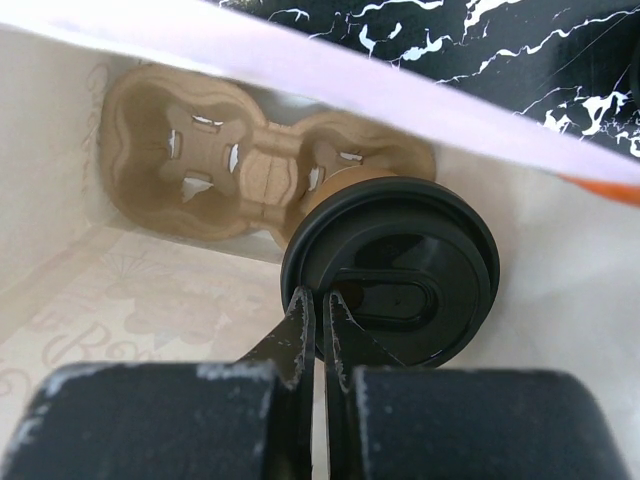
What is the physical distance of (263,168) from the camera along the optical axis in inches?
10.20

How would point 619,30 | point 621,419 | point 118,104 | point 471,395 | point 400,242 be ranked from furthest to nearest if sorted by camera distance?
point 619,30 → point 118,104 → point 400,242 → point 621,419 → point 471,395

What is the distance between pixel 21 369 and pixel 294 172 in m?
0.175

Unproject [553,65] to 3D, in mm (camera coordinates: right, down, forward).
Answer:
(166, -129, 280)

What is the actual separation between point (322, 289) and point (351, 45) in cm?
20.3

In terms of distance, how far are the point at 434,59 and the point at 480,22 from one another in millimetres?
39

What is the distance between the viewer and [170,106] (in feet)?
0.885

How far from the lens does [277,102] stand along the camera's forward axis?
0.278 metres

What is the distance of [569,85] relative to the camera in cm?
28.6

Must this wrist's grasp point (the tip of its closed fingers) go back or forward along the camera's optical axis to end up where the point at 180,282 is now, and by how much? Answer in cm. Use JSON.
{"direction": "forward", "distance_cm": 9.4}

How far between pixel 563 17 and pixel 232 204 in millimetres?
266

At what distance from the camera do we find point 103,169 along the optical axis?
26.6 cm

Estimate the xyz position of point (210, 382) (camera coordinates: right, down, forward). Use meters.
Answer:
(-0.010, 0.012, 0.034)

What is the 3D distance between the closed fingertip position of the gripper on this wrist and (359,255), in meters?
0.022

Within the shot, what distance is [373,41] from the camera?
0.269 m

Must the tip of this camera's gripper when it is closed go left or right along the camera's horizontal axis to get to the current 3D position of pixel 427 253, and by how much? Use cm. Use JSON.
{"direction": "right", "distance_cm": 3.9}

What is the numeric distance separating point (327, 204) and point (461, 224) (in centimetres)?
5.1

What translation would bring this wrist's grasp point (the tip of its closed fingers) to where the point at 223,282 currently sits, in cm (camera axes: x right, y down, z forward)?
(-6.4, 0.6, 10.9)

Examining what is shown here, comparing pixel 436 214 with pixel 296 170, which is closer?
pixel 436 214

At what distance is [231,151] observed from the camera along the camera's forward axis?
288 millimetres

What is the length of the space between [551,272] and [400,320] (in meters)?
0.058

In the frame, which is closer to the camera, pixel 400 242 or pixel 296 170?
pixel 400 242

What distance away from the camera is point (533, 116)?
29.2 cm

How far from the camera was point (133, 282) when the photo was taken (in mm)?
230

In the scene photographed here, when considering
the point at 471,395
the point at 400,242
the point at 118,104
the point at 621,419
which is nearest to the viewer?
the point at 471,395

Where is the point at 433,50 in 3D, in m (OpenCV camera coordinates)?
(0.077, -0.136, 0.273)

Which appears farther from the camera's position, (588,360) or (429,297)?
(429,297)
